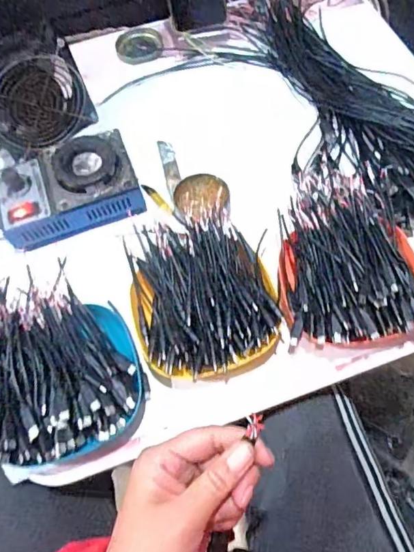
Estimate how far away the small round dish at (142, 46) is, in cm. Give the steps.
Edges: (115, 46), (164, 46)
Physical size ~ 7.0 cm
Apparent size = 164 - 115 = 49 px
Focal length ~ 460 px
Depth = focal length * physical size / apparent size = 460 * 7.0 / 49 = 65.7 cm
